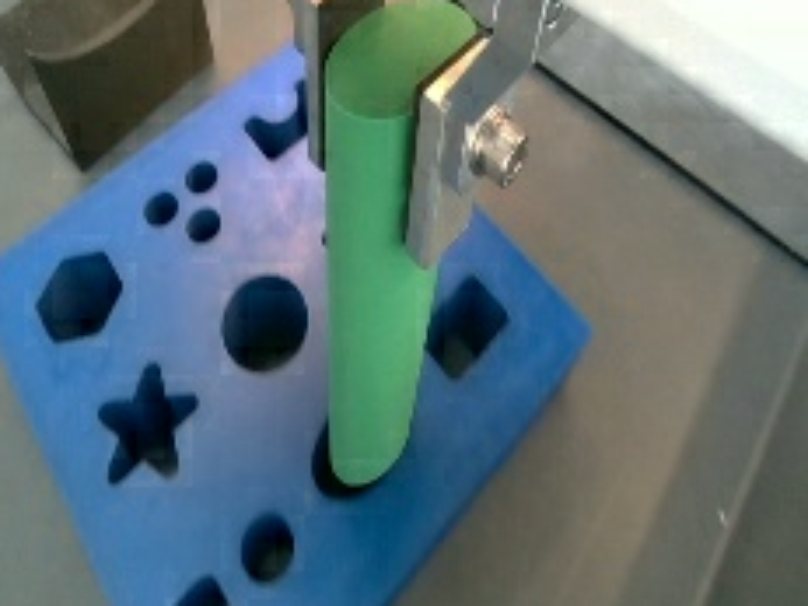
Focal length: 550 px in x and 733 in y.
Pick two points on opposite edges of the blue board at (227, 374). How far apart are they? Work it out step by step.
Physical size ≈ 23.2 cm
Edges: (64, 211), (417, 565)
Size in pixels = √((417 - 64)² + (565 - 211)²) = 500 px
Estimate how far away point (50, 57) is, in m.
0.326
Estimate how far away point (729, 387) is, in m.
0.313
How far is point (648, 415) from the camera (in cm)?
30.6
